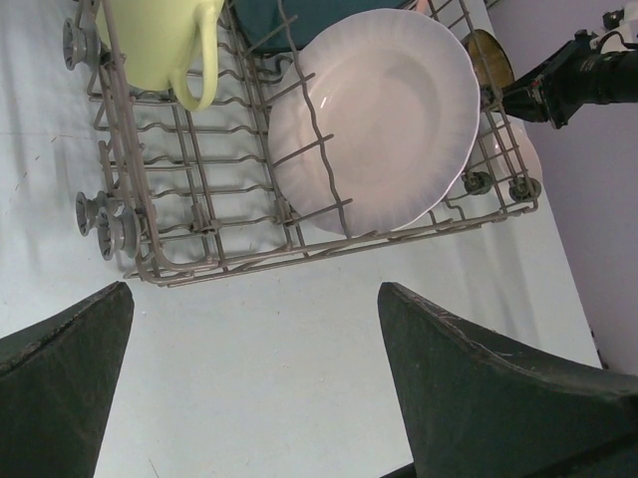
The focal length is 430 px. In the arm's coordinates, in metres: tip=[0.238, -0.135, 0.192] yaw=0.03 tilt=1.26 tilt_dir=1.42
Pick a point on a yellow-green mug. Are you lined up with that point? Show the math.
Yellow-green mug: at (165, 27)
Where the gripper would land, going straight down: (121, 340)
Offset right in the picture: about -0.011 m (as if seen from straight overhead; perspective puts the point's pixel right of the landing spot)
Offset up in the picture: about 0.203 m
Picture right, in the arm's axes = (cos(yaw), sin(yaw)) = (cos(0.03), sin(0.03)) = (1.000, 0.030)
Picture up, in the arm's axes = (-sin(yaw), cos(yaw)) = (-0.030, 1.000)
Move = offset right * picture right + offset up * picture up = -0.011 * (1.000, 0.030) + 0.203 * (-0.030, 1.000) = (-0.017, 0.203) m
Target = tip + move = (0.238, -0.135) + (-0.017, 0.203) = (0.221, 0.068) m
Distance to move = sqrt((-0.017)^2 + 0.203^2) = 0.204 m
Lined up (within 0.02 m)? 0.204 >= 0.02, so no
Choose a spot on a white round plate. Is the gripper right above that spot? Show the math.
White round plate: at (394, 84)
Where the gripper would land, going straight down: (121, 340)
Offset right in the picture: about 0.163 m
Offset up in the picture: about 0.196 m
Picture right, in the arm's axes = (cos(yaw), sin(yaw)) = (cos(0.03), sin(0.03)) = (1.000, 0.030)
Picture up, in the arm's axes = (-sin(yaw), cos(yaw)) = (-0.030, 1.000)
Move = offset right * picture right + offset up * picture up = 0.163 * (1.000, 0.030) + 0.196 * (-0.030, 1.000) = (0.157, 0.201) m
Target = tip + move = (0.238, -0.135) + (0.157, 0.201) = (0.395, 0.066) m
Distance to move = sqrt(0.157^2 + 0.201^2) = 0.255 m
Lined up (within 0.02 m)? 0.255 >= 0.02, so no
